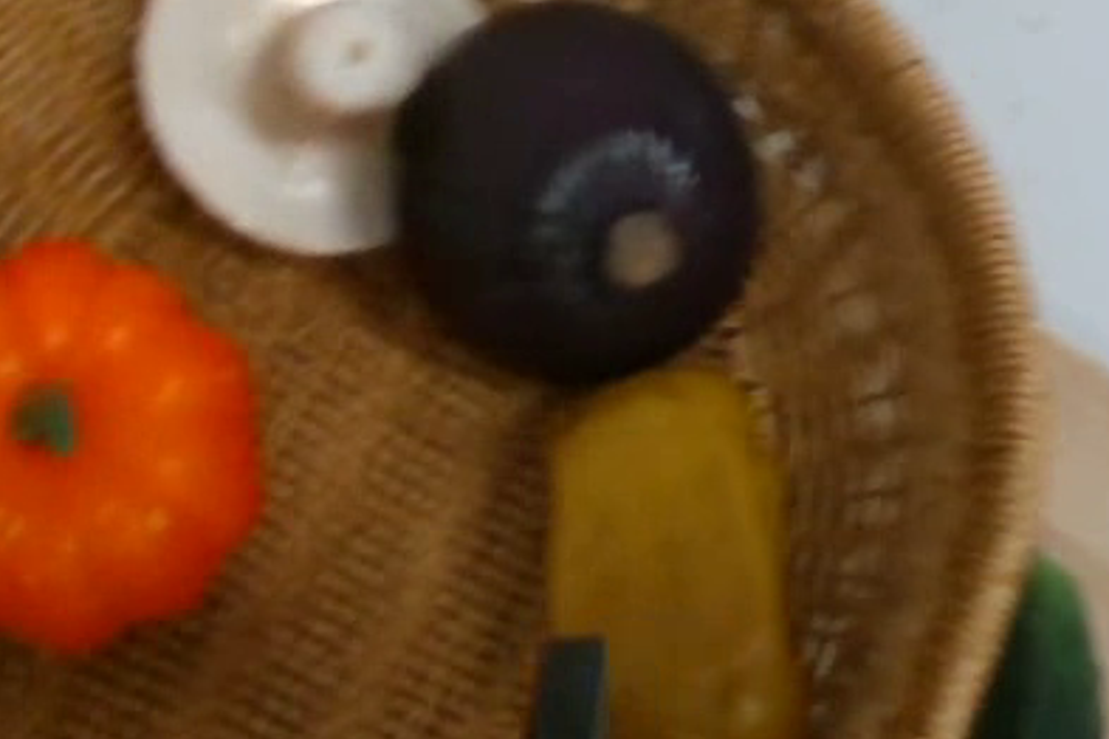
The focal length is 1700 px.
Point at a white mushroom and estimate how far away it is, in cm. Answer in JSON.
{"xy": [292, 69], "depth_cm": 35.1}
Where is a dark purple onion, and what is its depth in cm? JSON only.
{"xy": [582, 187], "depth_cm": 33.9}
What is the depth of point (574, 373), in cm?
36.5
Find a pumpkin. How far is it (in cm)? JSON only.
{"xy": [46, 444], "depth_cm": 32.9}
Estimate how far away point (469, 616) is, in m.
0.383
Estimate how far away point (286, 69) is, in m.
0.353
